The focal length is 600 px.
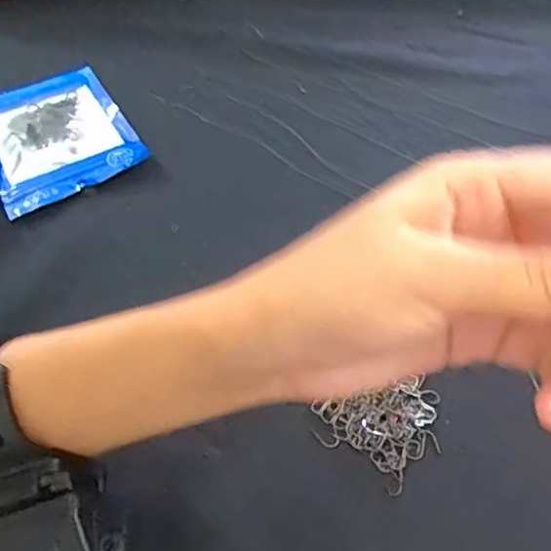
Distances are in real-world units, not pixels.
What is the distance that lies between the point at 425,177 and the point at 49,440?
0.516 ft

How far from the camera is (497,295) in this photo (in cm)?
15.0

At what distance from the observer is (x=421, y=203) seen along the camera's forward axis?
167mm

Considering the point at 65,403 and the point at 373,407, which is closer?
the point at 65,403

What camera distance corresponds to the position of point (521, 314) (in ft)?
0.489

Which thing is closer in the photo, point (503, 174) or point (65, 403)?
point (503, 174)

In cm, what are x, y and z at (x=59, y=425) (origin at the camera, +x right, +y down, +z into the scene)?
(-7.8, 5.4, 21.1)

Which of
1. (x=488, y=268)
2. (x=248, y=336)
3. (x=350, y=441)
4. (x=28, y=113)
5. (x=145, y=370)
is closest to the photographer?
(x=488, y=268)

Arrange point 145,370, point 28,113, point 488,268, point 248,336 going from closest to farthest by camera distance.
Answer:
point 488,268 < point 248,336 < point 145,370 < point 28,113

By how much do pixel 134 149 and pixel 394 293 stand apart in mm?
300

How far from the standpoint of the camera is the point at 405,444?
273mm

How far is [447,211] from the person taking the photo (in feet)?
0.550

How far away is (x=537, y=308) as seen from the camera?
0.148m

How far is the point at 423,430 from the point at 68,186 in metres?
0.269

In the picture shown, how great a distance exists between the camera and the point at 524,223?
0.164m

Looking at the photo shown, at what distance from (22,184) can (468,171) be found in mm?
329

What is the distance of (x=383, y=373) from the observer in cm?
18.2

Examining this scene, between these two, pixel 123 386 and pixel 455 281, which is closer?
pixel 455 281

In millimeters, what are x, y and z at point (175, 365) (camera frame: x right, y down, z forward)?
(-33, 30, 196)

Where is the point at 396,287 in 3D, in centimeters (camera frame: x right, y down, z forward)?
(3.1, 0.3, 15.4)

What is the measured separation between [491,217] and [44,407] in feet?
0.519

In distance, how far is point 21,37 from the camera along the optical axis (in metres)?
0.646
